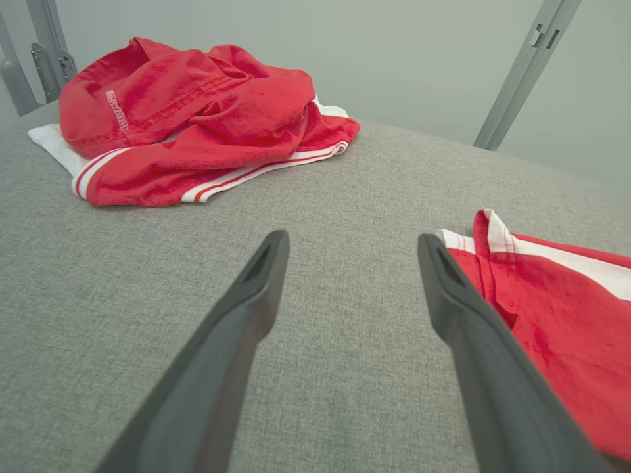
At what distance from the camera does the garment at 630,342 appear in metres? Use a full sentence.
The camera sees the garment at 630,342 at a depth of 0.169m.
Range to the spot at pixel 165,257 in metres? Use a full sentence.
From the lens, the spot at pixel 165,257 is about 0.198m away.
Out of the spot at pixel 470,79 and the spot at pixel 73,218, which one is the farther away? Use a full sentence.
Out of the spot at pixel 470,79 and the spot at pixel 73,218, the one further from the camera is the spot at pixel 470,79.
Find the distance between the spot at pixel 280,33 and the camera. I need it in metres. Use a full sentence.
The distance from the camera to the spot at pixel 280,33 is 0.609m.
